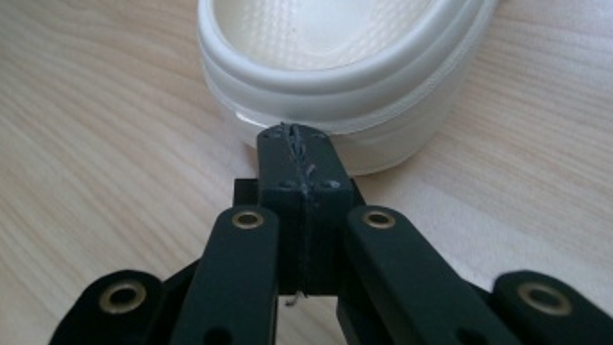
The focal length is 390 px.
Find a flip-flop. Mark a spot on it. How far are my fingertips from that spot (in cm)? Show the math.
Where the fingertips would meet: at (289, 160), depth ≈ 11.2 cm
Flip-flop: at (347, 8), depth ≈ 13.2 cm
Forward = object depth − fingertip depth = 13.2 − 11.2 = 2.0 cm
Right of the fingertips ≈ 2.1 cm
Down from the fingertips ≈ -5.0 cm
Distance = √(forward² + right² + down²) = √(2.0² + 2.1² + (-5.0)²) = 5.8 cm
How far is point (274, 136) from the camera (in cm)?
10.0
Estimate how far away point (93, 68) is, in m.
0.205
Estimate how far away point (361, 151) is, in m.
0.109
